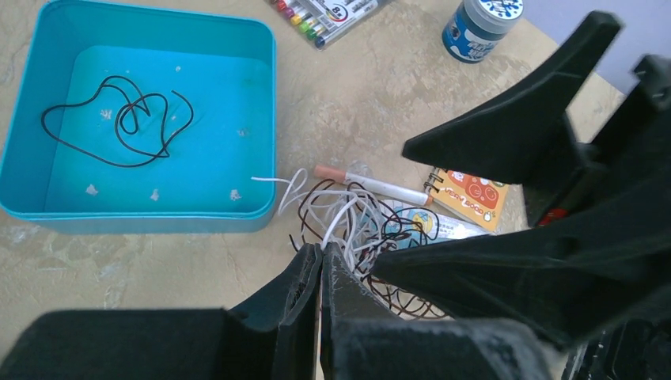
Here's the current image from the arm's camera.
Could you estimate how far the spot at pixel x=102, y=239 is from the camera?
Looks like 27.9 centimeters.
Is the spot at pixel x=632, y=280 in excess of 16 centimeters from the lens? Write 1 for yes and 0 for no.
0
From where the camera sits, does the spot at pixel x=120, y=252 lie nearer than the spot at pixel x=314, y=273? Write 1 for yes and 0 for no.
0
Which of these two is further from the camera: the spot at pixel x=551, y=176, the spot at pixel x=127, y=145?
The spot at pixel x=127, y=145.
